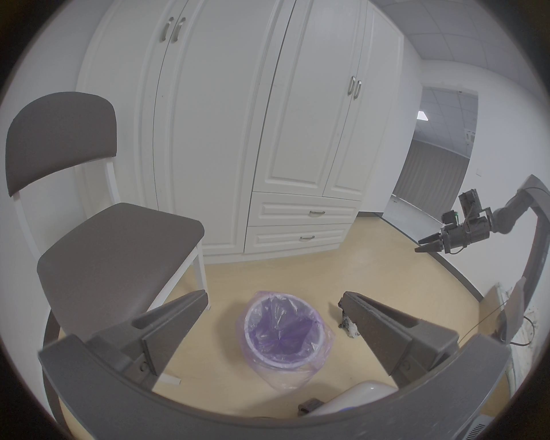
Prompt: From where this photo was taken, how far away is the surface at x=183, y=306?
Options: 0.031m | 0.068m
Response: 0.068m

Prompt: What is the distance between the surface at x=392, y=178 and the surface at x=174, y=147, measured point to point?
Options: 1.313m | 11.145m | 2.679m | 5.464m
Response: 2.679m

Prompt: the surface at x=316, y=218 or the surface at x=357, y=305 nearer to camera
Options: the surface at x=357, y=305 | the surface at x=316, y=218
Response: the surface at x=357, y=305

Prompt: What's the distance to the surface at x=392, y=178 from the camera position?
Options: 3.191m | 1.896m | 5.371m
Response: 1.896m

